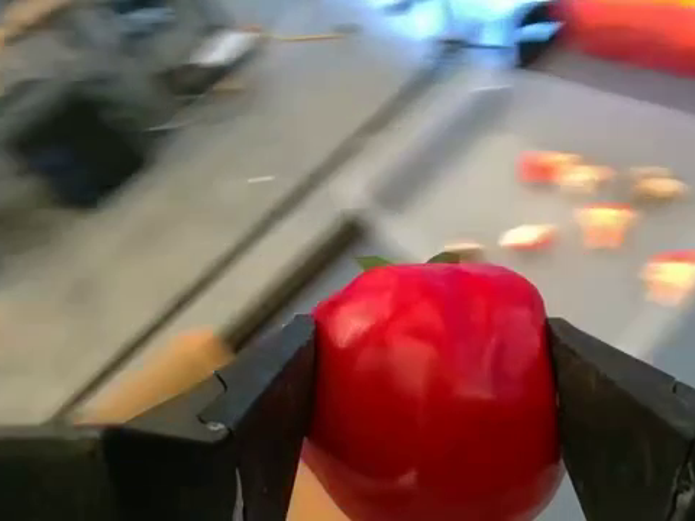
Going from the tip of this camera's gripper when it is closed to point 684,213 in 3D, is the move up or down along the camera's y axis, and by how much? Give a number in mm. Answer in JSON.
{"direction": "up", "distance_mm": 55}

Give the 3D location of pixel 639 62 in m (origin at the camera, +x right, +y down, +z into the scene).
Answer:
(0.286, -0.194, 0.440)

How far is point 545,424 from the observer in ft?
0.285

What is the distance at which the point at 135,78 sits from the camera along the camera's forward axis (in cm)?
286.7

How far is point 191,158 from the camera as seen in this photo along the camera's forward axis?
2.625 m

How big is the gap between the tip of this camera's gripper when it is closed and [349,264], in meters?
0.325

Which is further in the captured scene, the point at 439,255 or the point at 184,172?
the point at 184,172

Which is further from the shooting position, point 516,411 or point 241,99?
point 241,99

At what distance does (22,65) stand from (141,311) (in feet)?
5.323

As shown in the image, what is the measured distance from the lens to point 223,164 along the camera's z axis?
8.052 feet

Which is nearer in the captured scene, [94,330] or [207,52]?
[94,330]

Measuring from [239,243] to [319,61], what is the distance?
1380 millimetres

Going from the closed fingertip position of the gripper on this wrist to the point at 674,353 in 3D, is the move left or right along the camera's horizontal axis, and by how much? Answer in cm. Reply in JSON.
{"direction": "right", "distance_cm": 18.6}

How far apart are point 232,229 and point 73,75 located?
4.903 feet

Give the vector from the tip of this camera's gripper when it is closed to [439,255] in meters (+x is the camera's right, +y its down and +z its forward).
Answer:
(0.060, -0.024, 0.285)

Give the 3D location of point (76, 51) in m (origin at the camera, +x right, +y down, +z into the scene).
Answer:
(-1.487, -1.150, 2.674)

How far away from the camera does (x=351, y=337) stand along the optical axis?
0.309ft

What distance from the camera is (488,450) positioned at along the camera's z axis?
0.276 feet

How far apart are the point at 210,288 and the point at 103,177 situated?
4.223 feet

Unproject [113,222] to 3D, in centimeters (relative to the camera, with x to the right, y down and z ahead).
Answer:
(-120.9, -19.9, 251.4)

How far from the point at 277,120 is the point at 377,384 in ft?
8.446

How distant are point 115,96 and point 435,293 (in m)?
3.198

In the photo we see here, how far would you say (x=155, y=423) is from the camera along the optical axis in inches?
2.57

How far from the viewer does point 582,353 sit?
8.2 cm

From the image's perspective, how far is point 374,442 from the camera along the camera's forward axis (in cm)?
8.8

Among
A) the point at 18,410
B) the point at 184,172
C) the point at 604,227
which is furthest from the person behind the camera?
the point at 184,172

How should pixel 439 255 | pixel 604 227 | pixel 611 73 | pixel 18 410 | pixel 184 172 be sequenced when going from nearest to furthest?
pixel 604 227 < pixel 439 255 < pixel 611 73 < pixel 18 410 < pixel 184 172
